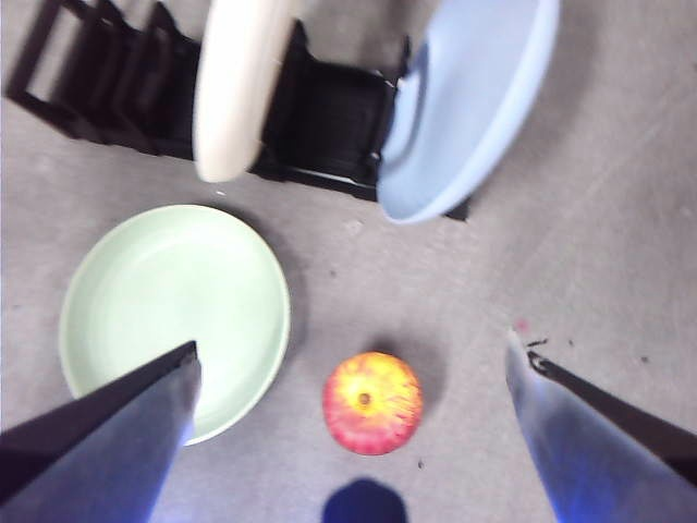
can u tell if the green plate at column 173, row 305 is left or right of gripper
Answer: Left!
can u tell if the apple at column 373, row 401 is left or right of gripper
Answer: Right!
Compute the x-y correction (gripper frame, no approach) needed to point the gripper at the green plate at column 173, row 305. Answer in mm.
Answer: Shift 161 mm to the left and 122 mm down.
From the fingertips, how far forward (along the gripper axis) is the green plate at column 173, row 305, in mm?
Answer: I'd say 275 mm.
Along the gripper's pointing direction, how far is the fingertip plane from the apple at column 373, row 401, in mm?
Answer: 160 mm.
